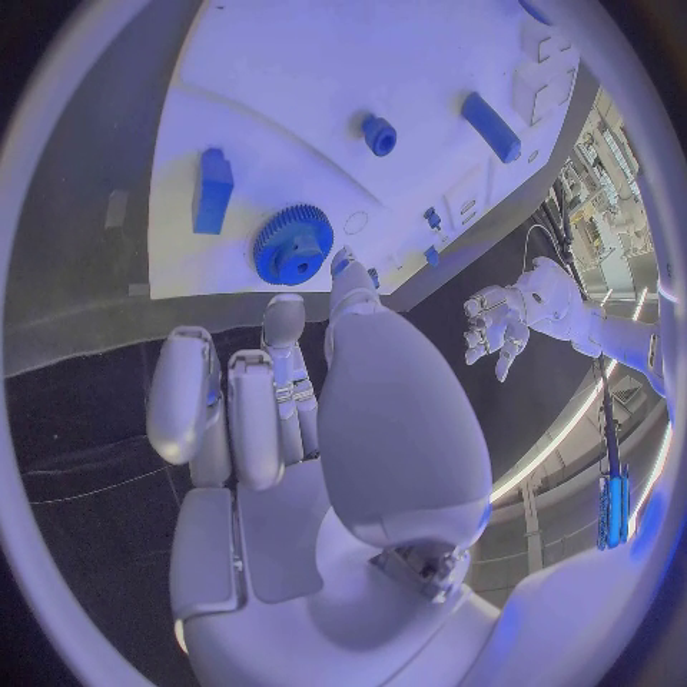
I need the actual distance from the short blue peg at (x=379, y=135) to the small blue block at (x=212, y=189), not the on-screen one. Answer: roughly 2.7 inches
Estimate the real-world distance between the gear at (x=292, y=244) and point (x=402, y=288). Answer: roughly 13.6 inches
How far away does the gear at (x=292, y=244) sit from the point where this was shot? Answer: roughly 4.5 inches
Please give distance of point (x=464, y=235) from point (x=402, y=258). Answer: roughly 6.5 inches
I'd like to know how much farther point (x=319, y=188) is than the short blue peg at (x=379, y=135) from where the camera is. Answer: roughly 1.7 inches
